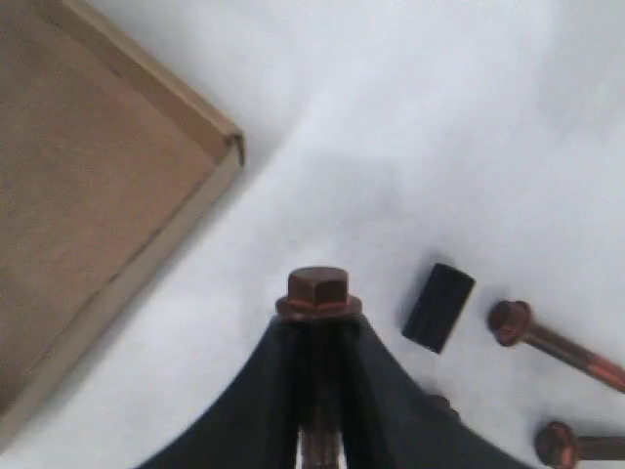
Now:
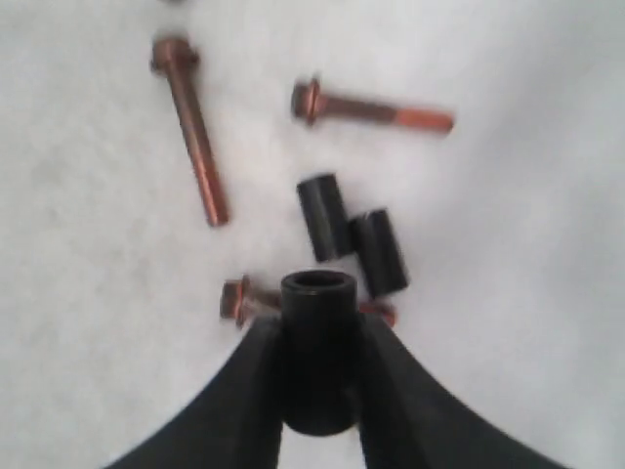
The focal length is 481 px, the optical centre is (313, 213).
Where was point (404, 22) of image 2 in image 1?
out of view
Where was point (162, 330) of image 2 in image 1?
out of view
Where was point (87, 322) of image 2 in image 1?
out of view
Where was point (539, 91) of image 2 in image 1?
out of view
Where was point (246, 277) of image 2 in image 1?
out of view
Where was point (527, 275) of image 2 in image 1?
out of view
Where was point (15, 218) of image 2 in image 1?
out of view
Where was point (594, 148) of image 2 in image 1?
out of view
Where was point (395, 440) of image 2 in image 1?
on the gripper
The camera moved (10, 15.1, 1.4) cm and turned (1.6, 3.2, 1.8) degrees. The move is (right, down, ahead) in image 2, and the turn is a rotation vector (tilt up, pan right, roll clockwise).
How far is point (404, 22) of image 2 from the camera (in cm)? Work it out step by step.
Match in image 1: out of view, so can't triangulate
Depth ~ 20.0 cm
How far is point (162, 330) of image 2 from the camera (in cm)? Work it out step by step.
Match in image 1: out of view, so can't triangulate
Depth ~ 18.2 cm
